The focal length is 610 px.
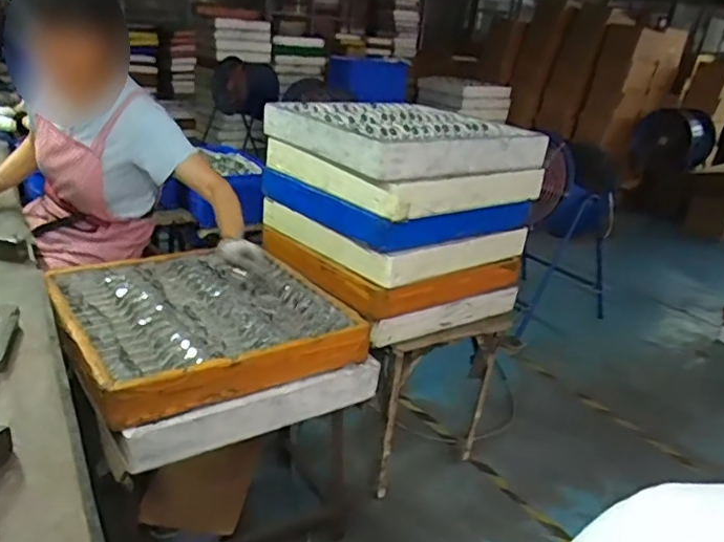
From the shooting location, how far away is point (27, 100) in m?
1.441

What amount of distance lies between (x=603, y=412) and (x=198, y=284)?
1.857m

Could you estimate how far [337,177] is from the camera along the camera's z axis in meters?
1.506

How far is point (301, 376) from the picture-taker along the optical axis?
121.6 centimetres

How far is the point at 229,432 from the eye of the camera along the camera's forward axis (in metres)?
1.138

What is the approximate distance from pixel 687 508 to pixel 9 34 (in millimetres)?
1557

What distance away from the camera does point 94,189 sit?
1492 millimetres

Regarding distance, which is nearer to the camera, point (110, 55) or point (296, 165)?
point (110, 55)

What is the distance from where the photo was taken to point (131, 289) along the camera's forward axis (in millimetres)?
1382

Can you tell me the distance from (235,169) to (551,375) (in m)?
1.691

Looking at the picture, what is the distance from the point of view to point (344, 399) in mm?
1321

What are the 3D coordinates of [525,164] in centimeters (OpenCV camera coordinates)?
(43.5, -28.4, 166.9)

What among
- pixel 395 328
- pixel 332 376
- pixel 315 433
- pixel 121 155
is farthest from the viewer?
pixel 315 433

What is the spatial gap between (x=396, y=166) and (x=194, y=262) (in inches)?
23.02

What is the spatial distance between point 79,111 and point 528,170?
115.0 cm

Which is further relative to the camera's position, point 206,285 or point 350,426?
point 350,426

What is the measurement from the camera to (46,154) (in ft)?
4.968

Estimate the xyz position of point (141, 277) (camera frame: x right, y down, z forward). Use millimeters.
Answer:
(-536, 16, 1470)

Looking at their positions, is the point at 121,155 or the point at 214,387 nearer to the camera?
the point at 214,387

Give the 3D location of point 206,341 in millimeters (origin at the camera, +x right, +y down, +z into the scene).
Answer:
(-319, 144, 1233)

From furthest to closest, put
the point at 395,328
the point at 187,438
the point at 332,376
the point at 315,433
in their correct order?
the point at 315,433
the point at 395,328
the point at 332,376
the point at 187,438

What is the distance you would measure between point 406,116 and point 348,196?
0.408m

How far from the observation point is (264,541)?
1519 mm
